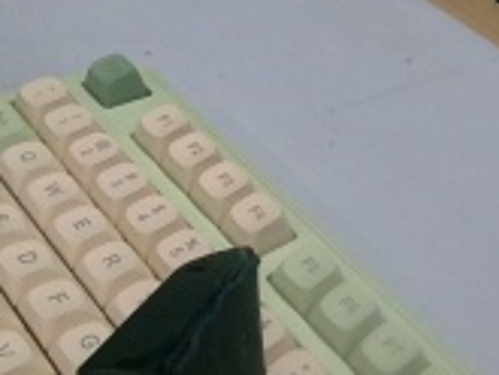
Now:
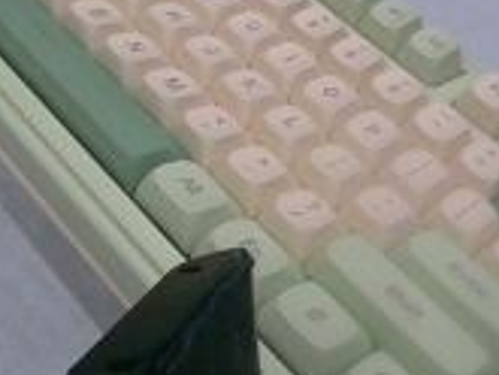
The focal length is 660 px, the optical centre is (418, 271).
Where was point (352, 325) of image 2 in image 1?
out of view
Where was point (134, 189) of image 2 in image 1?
out of view
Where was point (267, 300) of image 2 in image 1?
out of view
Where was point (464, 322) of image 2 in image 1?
out of view
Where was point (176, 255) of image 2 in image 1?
out of view
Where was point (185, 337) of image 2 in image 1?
on the gripper
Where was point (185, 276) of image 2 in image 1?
on the gripper
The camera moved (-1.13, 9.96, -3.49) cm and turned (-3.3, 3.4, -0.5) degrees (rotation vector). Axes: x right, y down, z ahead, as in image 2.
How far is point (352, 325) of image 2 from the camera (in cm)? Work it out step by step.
Match in image 1: out of view, so can't triangulate
Depth by eye ≈ 14.7 cm
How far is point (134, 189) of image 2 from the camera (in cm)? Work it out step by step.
Match in image 1: out of view, so can't triangulate
Depth by eye ≈ 16.3 cm
